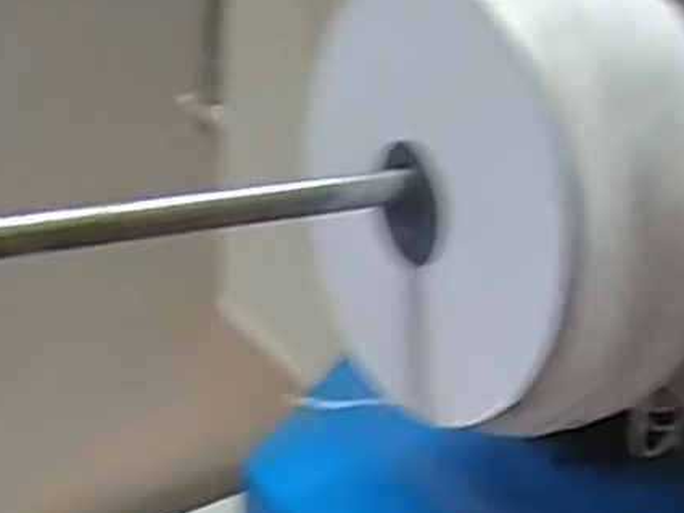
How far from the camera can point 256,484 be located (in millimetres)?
312

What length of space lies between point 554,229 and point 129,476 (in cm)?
50.5

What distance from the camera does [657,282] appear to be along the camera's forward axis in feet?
0.690

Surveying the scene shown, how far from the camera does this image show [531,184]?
20.8cm

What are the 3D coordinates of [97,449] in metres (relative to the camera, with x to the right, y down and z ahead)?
(-0.146, 0.116, 0.649)

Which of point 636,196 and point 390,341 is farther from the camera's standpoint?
point 390,341

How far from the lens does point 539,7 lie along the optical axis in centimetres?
21.0

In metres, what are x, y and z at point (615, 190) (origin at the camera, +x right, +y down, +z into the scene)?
(0.053, -0.013, 0.203)

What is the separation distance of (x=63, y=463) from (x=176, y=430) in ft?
0.224

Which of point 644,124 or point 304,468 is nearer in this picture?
point 644,124

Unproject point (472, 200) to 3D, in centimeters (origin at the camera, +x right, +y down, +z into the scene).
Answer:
(2.8, -1.2, 22.5)

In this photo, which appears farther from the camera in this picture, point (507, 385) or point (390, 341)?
point (390, 341)

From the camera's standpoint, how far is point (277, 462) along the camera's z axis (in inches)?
12.33

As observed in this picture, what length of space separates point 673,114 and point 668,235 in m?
0.024

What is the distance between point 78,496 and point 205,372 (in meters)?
0.111

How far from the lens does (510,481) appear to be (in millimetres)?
303

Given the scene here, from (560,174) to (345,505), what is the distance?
137 mm

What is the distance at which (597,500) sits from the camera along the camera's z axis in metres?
0.303

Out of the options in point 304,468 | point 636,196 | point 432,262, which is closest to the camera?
point 636,196

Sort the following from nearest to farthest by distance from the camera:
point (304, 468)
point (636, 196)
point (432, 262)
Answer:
point (636, 196) < point (432, 262) < point (304, 468)

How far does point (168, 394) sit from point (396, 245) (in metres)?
0.414

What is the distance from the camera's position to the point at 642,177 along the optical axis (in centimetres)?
20.3

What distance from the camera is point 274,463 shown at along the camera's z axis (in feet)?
1.029
